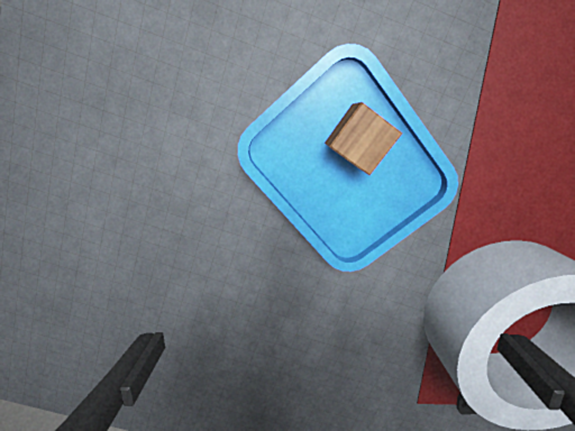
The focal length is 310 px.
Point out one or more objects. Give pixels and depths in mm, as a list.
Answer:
- cube [363,137]: 163 mm
- tray [328,182]: 198 mm

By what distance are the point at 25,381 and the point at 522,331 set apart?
386 millimetres

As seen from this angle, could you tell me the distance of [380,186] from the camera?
199 mm

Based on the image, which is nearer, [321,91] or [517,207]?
[321,91]

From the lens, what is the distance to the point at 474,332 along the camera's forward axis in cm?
17.7

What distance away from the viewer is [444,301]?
206 mm

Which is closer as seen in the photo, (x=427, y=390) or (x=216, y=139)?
(x=216, y=139)

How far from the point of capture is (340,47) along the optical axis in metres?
0.168

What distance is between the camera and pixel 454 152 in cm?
19.6

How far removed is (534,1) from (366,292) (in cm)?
19.6

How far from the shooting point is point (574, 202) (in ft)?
0.670

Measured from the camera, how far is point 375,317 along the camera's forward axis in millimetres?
231

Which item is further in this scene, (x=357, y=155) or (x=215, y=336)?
(x=215, y=336)

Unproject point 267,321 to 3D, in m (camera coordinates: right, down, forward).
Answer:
(-0.015, 0.079, 0.232)

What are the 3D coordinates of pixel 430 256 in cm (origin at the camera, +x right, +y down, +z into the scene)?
(9.9, 2.8, 21.7)

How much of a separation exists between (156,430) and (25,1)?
31.4 cm

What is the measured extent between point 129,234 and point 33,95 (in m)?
0.098

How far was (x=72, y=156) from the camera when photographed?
0.643 ft
